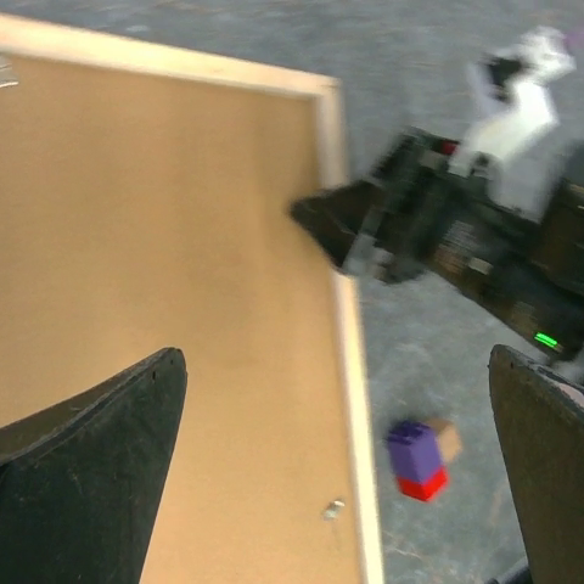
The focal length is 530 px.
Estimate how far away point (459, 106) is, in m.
0.54
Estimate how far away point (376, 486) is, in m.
0.46
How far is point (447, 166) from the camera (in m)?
0.31
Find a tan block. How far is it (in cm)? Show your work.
Position in the image: (449, 443)
Edges: (436, 419), (456, 456)
Apparent size = √((456 − 436)² + (456 − 419)²) = 42 px
Physical size ≈ 3.9 cm
Distance from the camera = focal length × physical size / apparent size = 530 × 3.9 / 42 = 49.2 cm
